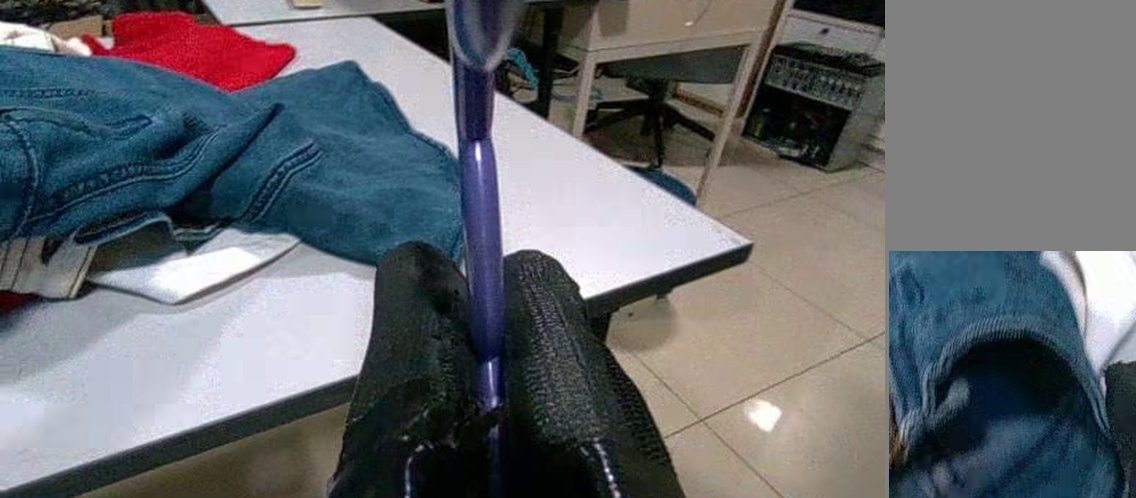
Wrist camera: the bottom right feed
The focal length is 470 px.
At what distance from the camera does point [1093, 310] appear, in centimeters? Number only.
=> 19.7
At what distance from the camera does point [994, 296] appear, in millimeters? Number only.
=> 130
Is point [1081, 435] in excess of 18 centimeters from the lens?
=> No.
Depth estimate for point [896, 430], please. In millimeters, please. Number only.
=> 115
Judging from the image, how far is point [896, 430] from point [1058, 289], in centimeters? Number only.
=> 7.5
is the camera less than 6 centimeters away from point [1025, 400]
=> No.
